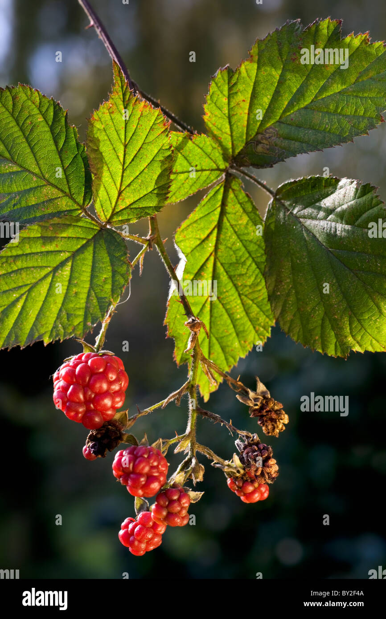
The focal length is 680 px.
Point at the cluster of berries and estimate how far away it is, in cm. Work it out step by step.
Position in the image: (142, 463)
Edge pixels: (55, 374), (250, 502)
Span in pixels = √((250 − 55)² + (502 − 374)²) = 233 px
Real span ≈ 5.3 cm
Distance from the camera = focal length × real span ÷ span in pixels = 680 × 5.3 ÷ 233 = 15.5 cm
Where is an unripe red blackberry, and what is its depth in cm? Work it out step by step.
Position in the image: (90, 388)
Edge pixels: (65, 414), (119, 358)
Span in pixels = √((119 − 65)² + (414 − 358)²) = 78 px
Real span ≈ 1.8 cm
Distance from the camera = focal length × real span ÷ span in pixels = 680 × 1.8 ÷ 78 = 15.7 cm
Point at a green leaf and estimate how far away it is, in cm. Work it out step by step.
Position in the image: (231, 272)
Edge pixels: (207, 398), (227, 177)
Span in pixels = √((227 − 207)² + (398 − 177)²) = 222 px
Real span ≈ 6.2 cm
Distance from the camera = focal length × real span ÷ span in pixels = 680 × 6.2 ÷ 222 = 19.0 cm
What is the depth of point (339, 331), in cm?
17.4
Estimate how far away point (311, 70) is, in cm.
17.3
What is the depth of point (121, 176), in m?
0.163
